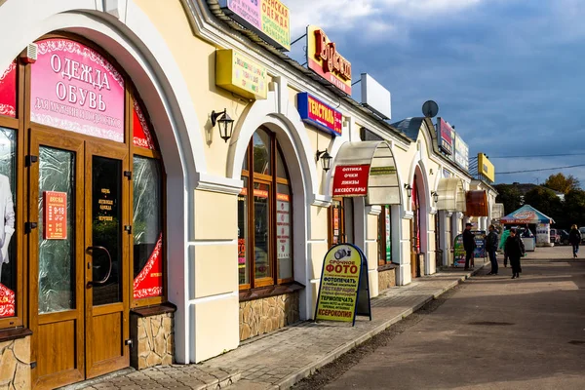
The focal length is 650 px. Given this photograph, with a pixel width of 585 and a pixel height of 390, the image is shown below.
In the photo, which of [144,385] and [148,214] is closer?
[144,385]

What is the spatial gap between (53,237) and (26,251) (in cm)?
38

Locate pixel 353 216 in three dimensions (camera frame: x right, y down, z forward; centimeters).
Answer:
(138, 50, 1478)

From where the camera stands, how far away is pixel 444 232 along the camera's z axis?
26391mm

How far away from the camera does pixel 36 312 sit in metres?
5.61

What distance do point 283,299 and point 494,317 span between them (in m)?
4.30

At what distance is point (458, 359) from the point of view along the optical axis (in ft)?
27.2

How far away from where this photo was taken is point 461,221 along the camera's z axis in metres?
31.6

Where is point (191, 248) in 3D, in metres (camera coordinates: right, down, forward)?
(-1.20, 0.63, 7.72)

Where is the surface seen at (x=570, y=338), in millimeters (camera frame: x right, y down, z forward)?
(4171, 2155, 9750)

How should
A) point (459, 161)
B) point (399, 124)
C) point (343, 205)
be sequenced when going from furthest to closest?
point (459, 161) > point (399, 124) > point (343, 205)

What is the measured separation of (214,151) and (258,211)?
84.1 inches

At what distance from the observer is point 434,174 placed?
2370 cm

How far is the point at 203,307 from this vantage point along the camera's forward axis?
25.7 feet

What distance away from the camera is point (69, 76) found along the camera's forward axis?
20.4ft

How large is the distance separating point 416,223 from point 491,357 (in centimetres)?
1352

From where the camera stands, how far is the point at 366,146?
13.0m

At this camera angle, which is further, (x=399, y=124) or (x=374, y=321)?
(x=399, y=124)

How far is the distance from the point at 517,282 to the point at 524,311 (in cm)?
707

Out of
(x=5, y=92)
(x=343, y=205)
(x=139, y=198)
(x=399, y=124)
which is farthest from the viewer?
(x=399, y=124)

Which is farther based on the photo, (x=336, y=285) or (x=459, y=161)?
(x=459, y=161)

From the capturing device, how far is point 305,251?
11305mm

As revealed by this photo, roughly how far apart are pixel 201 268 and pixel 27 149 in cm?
282
